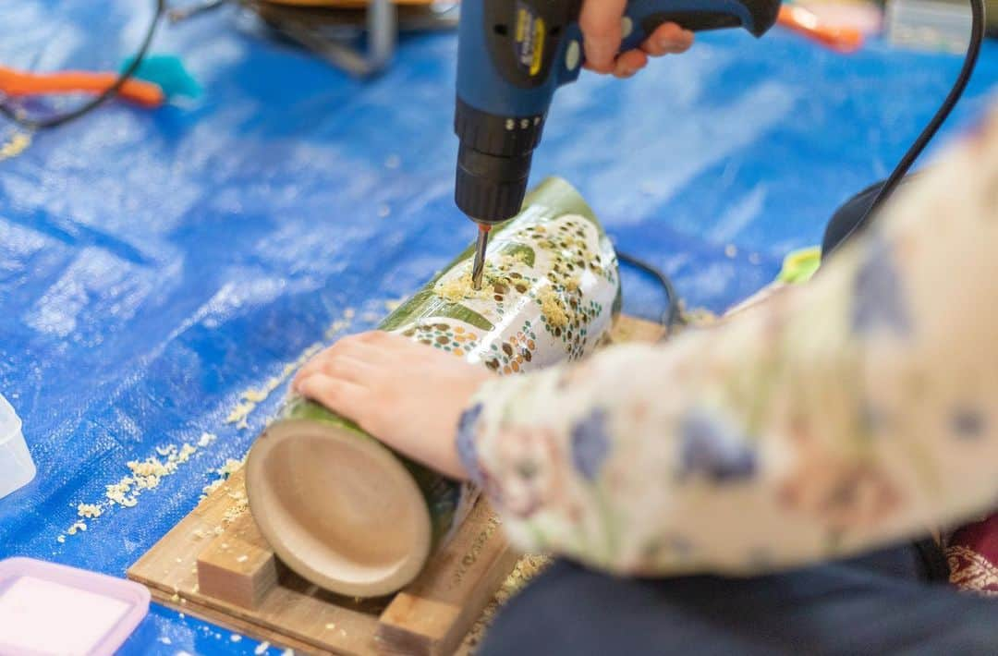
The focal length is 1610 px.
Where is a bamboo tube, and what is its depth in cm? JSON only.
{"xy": [492, 329], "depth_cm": 104.8}
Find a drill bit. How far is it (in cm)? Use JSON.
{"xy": [480, 256], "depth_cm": 107.9}
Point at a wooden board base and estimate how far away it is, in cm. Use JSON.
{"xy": [320, 617], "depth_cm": 99.8}
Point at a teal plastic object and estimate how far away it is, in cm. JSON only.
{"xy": [166, 75], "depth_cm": 163.9}
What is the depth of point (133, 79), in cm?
163.1
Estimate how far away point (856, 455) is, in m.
0.717
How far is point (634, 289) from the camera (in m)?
1.392
